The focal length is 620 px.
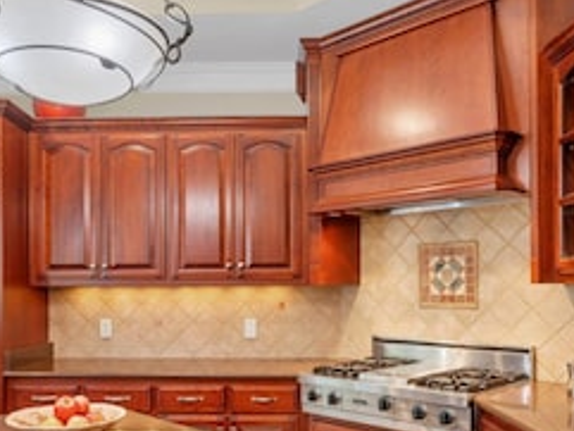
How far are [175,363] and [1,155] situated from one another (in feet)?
5.08

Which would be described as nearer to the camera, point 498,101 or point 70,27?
point 70,27

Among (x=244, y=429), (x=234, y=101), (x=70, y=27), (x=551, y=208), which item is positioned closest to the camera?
(x=70, y=27)

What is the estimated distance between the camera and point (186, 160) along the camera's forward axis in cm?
375

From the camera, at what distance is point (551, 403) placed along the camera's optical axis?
2.43 metres

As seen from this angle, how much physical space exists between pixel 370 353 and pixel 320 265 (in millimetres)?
630

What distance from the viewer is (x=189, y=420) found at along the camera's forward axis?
322 cm

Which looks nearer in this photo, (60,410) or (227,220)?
(60,410)

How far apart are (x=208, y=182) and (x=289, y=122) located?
23.4 inches

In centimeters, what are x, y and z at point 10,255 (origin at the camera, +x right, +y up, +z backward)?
(-158, -24, -342)

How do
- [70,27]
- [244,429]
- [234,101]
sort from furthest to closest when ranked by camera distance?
[234,101], [244,429], [70,27]

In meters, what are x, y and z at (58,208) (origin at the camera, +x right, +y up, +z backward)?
(-1.41, 0.03, -3.73)

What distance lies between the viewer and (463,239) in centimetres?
334

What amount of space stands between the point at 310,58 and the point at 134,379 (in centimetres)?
204

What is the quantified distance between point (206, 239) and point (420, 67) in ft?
5.03

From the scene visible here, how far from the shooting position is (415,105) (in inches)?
121

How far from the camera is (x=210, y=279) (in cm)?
367

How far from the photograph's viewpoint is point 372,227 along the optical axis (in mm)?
3748

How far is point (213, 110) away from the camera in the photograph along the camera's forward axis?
409cm

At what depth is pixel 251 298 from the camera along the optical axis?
3898 mm

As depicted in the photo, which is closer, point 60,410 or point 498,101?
point 60,410

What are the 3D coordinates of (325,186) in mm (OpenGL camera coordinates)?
(197, 141, -3462)

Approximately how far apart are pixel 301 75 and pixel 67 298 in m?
2.04
